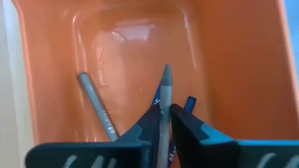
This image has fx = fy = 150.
Could you figure out which of the point at (x=30, y=134) and the orange bin at (x=224, y=61) is farther away? The point at (x=30, y=134).
which one is more distant the point at (x=109, y=16) or the grey pencil at (x=166, y=86) The point at (x=109, y=16).
whether the point at (x=266, y=12) is farther from the viewer than the point at (x=210, y=112)
Answer yes or no. No.
